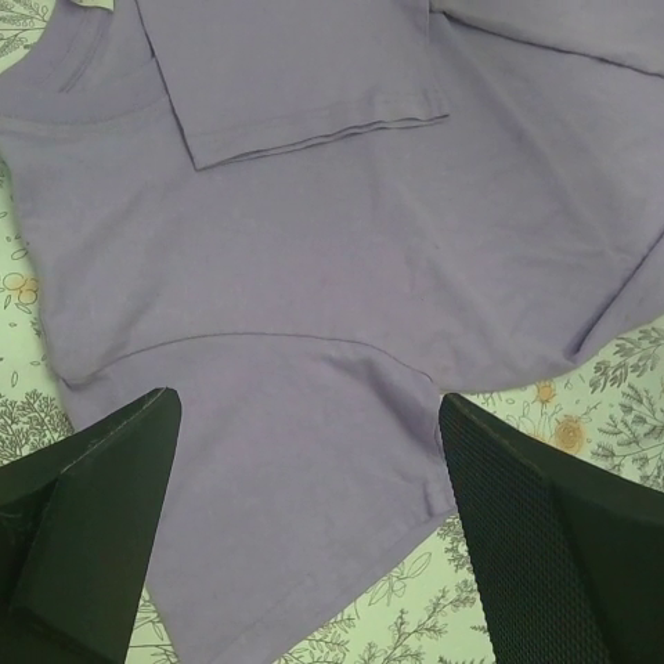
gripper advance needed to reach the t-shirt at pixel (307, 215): 18.8 centimetres.
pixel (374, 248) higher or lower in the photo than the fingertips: Higher.
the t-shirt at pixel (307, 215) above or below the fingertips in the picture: Above.
